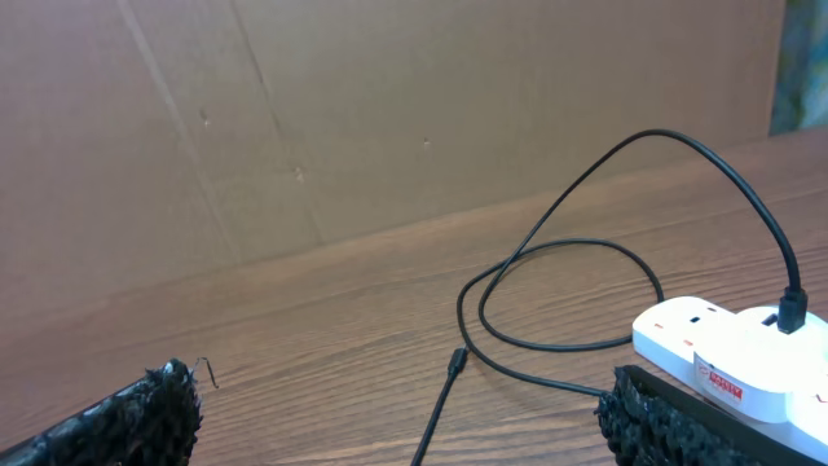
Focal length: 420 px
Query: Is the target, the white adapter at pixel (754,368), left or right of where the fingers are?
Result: Right.
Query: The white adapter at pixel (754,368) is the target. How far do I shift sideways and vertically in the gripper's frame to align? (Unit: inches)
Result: 7.2 in to the right / 3.5 in down.
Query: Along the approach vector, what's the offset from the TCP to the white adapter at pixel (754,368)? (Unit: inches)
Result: Approx. 4.0 in.
